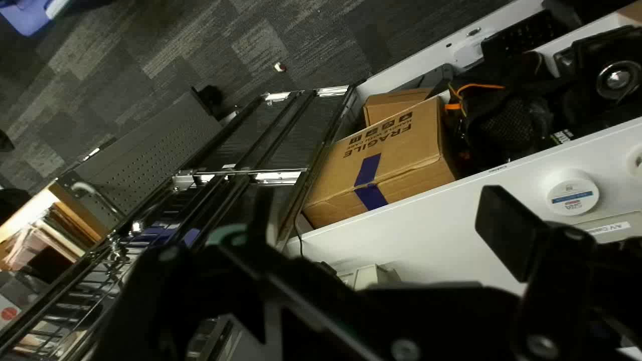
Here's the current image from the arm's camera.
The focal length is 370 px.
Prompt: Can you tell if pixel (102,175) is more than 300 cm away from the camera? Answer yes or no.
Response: no

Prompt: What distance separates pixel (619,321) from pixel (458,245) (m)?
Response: 0.576 m

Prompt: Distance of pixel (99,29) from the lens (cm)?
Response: 184.8 cm

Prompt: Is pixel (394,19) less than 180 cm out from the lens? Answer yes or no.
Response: yes

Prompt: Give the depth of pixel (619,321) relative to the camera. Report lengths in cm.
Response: 11.3 cm

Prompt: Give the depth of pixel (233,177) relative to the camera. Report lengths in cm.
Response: 100.7 cm

